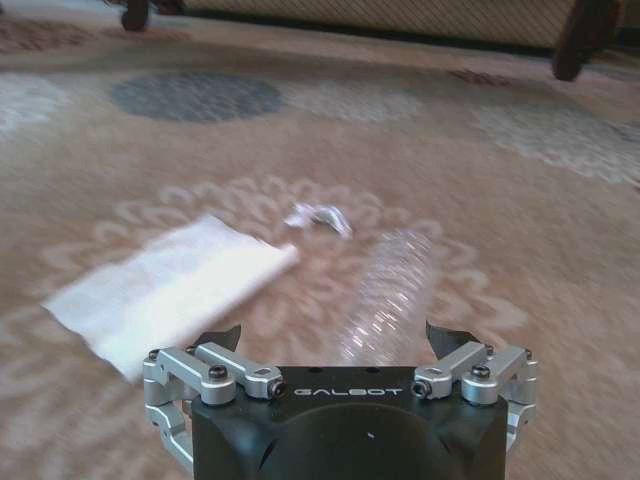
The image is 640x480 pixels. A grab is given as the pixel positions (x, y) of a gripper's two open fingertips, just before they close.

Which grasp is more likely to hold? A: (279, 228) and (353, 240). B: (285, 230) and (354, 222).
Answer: B

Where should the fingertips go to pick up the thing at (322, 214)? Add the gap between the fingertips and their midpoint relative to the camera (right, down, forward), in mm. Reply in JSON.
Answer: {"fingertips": [[286, 216], [356, 230]], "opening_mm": 82, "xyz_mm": [7, -22, 449]}

